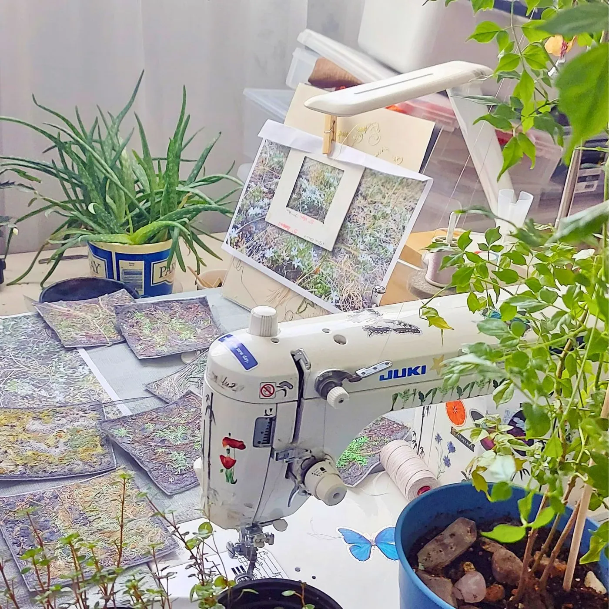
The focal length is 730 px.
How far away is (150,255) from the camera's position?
4.00ft

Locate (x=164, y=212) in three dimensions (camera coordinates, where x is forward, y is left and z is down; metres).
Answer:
(1.29, 0.25, -0.16)

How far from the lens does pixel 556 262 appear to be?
1.52 ft

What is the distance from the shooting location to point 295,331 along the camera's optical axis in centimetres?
61

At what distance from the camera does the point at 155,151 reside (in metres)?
1.66

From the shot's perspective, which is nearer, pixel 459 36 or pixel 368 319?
pixel 368 319

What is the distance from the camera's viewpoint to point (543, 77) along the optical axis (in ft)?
1.56

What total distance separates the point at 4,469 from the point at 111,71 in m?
1.00

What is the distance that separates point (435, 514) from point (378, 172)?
0.56 meters

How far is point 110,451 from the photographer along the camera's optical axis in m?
0.84

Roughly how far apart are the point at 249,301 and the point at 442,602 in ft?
2.46

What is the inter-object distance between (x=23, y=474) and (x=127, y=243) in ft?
1.68

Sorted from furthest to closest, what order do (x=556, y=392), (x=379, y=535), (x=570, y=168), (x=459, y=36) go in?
1. (x=459, y=36)
2. (x=379, y=535)
3. (x=570, y=168)
4. (x=556, y=392)

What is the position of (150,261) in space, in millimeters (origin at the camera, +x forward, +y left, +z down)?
(1222, 259, -73)

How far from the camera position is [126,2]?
59.0 inches

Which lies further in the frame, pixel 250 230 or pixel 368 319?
pixel 250 230

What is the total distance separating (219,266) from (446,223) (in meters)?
0.53

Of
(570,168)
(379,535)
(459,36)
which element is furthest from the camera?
(459,36)

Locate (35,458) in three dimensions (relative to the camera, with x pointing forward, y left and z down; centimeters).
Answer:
(82, 30, 17)

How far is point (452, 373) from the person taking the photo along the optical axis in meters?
0.41

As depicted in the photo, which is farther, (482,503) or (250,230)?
(250,230)

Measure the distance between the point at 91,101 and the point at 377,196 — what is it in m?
0.81

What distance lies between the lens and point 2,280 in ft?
4.27
